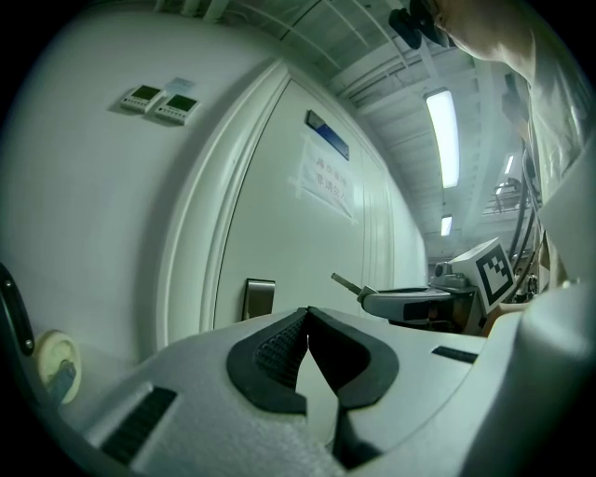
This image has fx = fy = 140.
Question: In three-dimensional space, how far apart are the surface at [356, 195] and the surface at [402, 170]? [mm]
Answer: 1564 mm

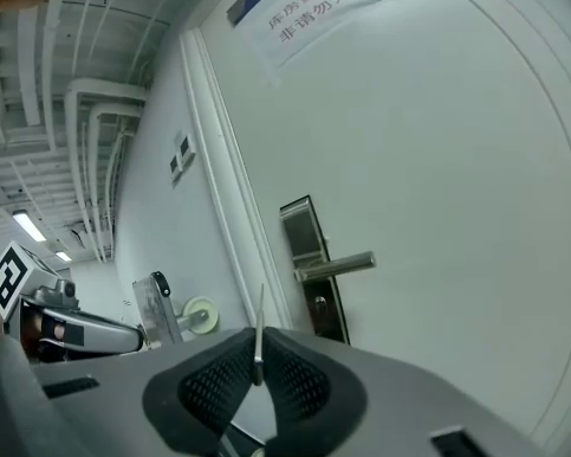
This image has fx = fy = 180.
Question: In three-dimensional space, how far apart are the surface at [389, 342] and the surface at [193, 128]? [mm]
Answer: 766 mm

